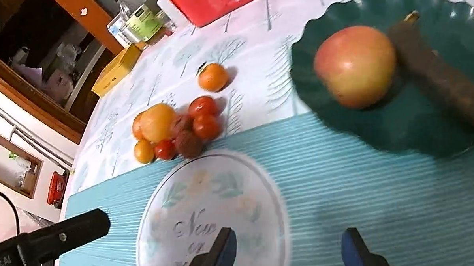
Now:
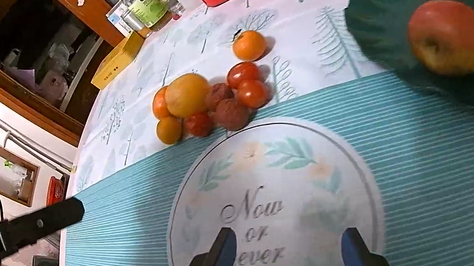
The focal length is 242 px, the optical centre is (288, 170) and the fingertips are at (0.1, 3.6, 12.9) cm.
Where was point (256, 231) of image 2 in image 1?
[196, 246]
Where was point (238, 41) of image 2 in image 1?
[202, 74]
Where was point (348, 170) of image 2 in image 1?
[268, 205]
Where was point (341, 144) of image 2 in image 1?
[267, 180]
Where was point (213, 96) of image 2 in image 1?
[175, 127]
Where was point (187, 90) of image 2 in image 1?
[156, 119]
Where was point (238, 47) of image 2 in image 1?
[202, 79]
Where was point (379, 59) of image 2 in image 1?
[308, 97]
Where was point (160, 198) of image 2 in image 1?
[133, 209]
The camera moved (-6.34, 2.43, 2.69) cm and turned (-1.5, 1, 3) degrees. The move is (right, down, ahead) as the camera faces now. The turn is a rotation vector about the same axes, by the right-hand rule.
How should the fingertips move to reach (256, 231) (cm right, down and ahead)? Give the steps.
Match in image 1: (196, 246)
Lens distortion: too large to triangulate
Depth by eye ≈ 18.5 cm
Right of the camera = (x - centre x) · depth / focal length = (256 - 288) · 18.5 / 242 = -2.4 cm
Down from the camera = (y - centre y) · depth / focal length = (231 - 170) · 18.5 / 242 = 4.7 cm
From the fingertips = (right, down, depth) - fingertips = (-2.4, 4.7, 18.5) - (0.1, 3.6, 12.9) = (-2.5, 1.1, 5.6) cm
Would the fingertips close on that exact spot? no
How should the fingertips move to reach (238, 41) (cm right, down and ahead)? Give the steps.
Match in image 1: (202, 74)
Lens distortion: too large to triangulate
Depth by eye ≈ 24.3 cm
Right of the camera ≈ -5.7 cm
Down from the camera ≈ -14.6 cm
From the fingertips = (right, down, depth) - fingertips = (-5.7, -14.6, 24.3) - (0.1, 3.6, 12.9) = (-5.8, -18.2, 11.4) cm
Would the fingertips close on that exact spot? no
